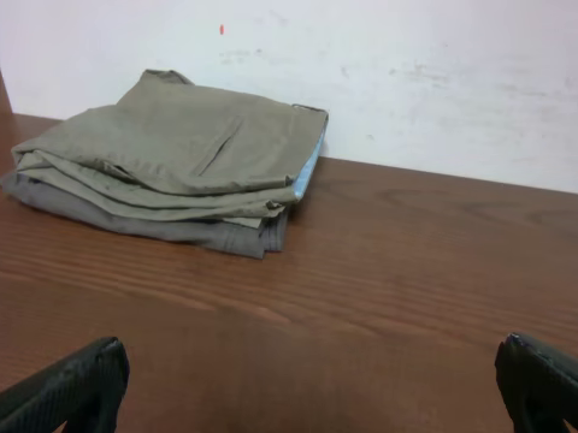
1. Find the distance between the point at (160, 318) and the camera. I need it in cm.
Approximately 31 cm.
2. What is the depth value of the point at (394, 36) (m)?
Estimated at 0.49 m.
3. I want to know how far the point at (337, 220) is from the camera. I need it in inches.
Somewhere near 18 in.
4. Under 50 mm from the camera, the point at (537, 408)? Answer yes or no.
No
